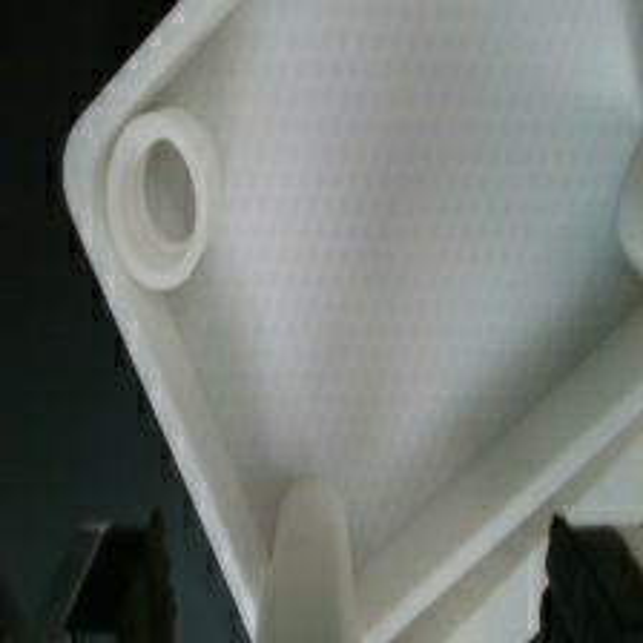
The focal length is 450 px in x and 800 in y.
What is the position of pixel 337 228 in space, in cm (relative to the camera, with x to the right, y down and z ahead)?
(0.4, -2.0, 18.0)

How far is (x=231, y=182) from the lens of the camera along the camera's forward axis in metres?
0.175

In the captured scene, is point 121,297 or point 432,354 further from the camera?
point 432,354

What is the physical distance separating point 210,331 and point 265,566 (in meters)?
0.059

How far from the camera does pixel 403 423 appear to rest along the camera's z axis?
0.641 feet

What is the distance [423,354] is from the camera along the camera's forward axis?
7.50 inches

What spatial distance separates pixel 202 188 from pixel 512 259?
12.2 centimetres

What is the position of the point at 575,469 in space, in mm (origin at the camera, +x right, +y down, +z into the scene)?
(97, 33, 176)

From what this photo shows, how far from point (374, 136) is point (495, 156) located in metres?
0.048

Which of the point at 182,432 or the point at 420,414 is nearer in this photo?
the point at 182,432

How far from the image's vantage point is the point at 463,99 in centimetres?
17.3

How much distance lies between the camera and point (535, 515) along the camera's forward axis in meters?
0.184

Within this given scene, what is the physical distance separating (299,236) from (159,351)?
5.8 centimetres

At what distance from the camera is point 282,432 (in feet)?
0.639

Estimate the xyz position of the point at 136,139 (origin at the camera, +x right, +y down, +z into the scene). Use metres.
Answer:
(-0.062, -0.033, 0.149)

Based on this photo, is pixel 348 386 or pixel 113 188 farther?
pixel 348 386

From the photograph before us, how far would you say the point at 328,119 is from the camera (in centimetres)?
17.3

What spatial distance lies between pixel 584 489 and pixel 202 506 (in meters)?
0.147

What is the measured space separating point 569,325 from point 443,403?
0.055 m

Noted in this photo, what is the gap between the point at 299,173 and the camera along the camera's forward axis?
0.578 ft

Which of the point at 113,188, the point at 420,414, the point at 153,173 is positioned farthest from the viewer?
the point at 420,414

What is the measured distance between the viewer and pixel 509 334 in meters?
0.190

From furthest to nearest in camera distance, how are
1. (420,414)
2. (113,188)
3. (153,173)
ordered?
(420,414), (153,173), (113,188)
